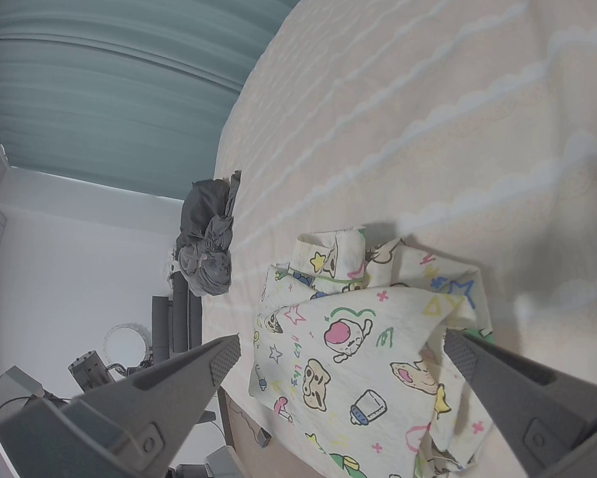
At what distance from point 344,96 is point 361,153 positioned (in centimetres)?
11.2

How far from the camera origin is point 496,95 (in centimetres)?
9.8

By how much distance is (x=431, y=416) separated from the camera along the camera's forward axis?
3.55 inches

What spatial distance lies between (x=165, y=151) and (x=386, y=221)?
215.9cm

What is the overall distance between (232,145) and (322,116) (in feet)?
2.388

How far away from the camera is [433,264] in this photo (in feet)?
0.438

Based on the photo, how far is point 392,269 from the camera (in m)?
0.149

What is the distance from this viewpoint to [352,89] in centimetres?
24.7

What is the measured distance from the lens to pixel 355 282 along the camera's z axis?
0.519 ft

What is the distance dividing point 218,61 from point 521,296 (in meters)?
1.685

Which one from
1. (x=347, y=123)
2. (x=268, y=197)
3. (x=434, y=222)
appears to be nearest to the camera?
(x=434, y=222)

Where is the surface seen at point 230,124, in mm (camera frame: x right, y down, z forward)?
(-411, -647, 1155)

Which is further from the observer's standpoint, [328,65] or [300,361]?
[328,65]

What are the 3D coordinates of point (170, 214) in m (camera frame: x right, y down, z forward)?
(-1.479, -0.270, 2.351)

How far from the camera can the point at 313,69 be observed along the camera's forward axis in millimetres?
365

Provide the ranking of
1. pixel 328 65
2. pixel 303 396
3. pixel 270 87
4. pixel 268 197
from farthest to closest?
1. pixel 270 87
2. pixel 268 197
3. pixel 328 65
4. pixel 303 396

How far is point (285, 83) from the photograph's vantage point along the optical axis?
49.3 centimetres

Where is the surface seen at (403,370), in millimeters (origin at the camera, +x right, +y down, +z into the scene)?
(62, 82, 112)

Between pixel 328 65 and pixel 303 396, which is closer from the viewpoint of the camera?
pixel 303 396

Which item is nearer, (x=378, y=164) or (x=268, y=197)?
(x=378, y=164)

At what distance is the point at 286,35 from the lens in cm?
62.6

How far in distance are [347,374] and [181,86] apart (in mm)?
1790

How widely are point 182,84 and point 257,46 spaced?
22.68 inches
